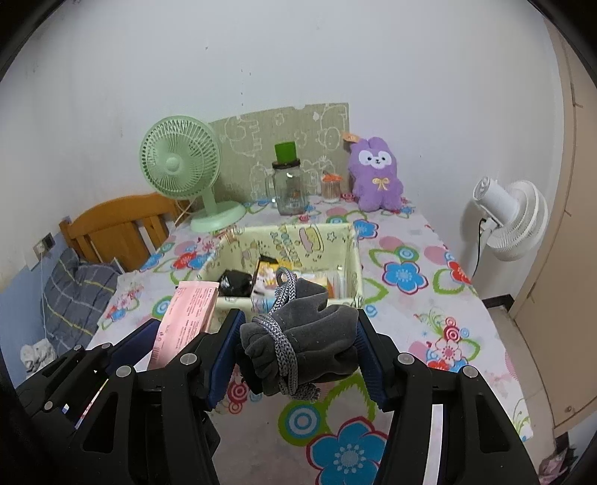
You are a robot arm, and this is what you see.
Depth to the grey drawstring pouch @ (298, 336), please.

92 mm

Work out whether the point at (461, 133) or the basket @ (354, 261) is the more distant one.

the point at (461, 133)

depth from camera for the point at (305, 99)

537 mm

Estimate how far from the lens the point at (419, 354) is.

236 mm

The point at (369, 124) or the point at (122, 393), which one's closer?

the point at (122, 393)

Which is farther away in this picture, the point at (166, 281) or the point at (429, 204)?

the point at (429, 204)

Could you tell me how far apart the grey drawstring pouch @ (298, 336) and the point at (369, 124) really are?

660 mm

